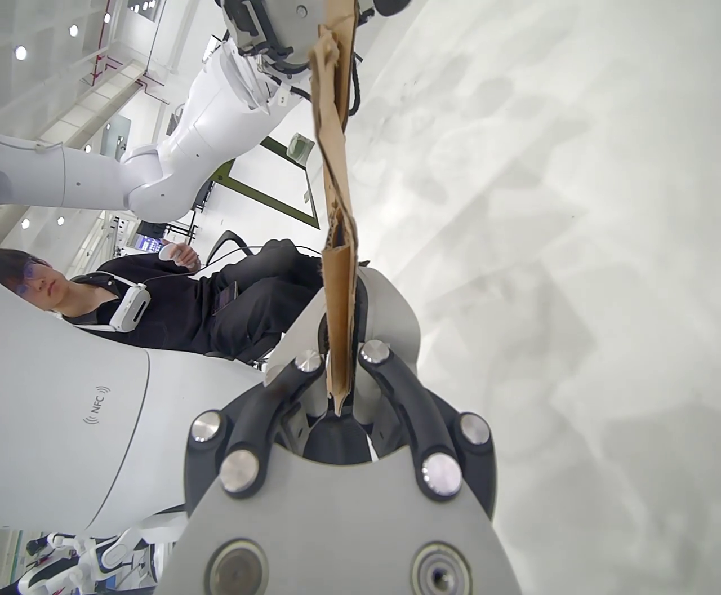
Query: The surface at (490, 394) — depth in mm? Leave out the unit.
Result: 188
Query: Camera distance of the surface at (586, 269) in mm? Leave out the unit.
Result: 156
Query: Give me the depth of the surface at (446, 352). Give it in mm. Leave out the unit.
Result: 227
